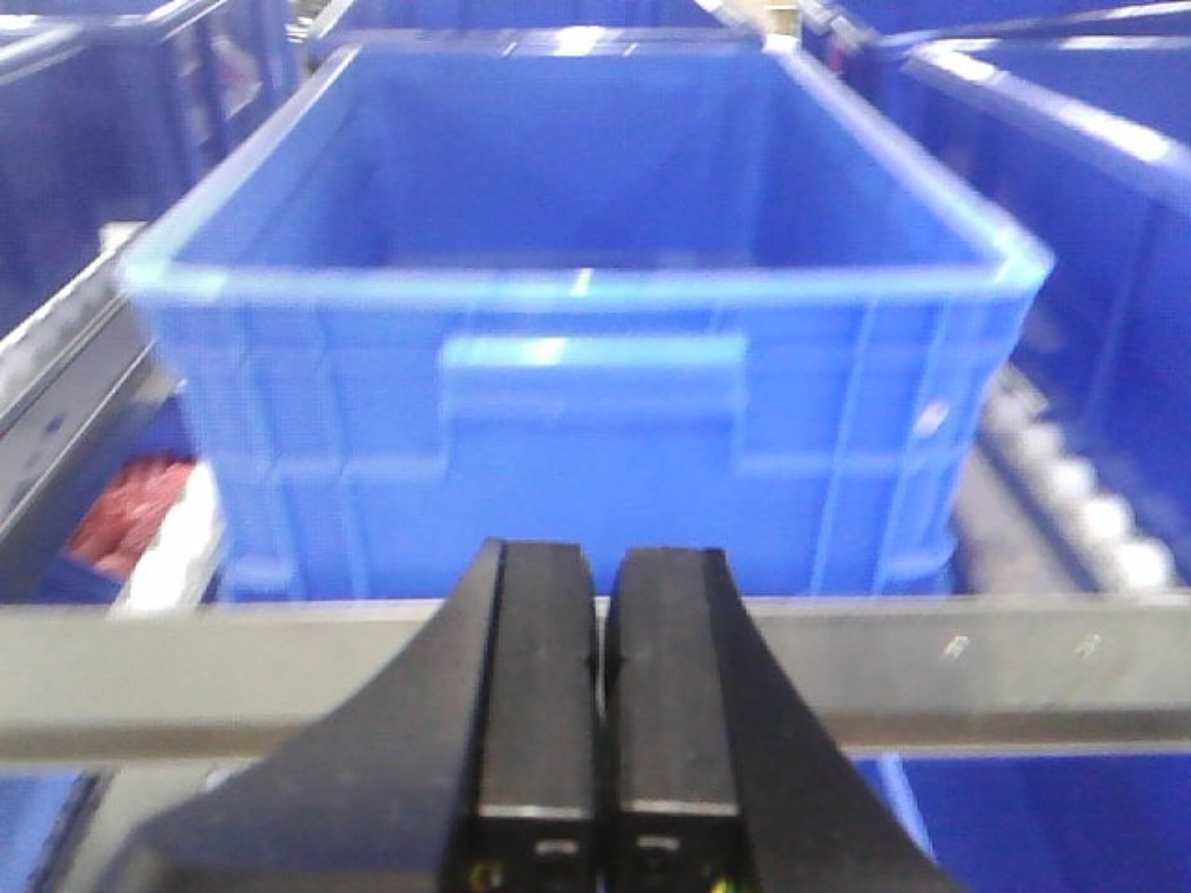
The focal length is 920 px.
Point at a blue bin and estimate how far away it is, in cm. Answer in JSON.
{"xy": [579, 373], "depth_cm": 31.7}
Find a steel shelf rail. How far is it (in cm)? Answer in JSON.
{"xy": [968, 659], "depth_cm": 38.2}
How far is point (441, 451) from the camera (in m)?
0.344
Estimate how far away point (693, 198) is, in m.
0.710
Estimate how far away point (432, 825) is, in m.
0.064
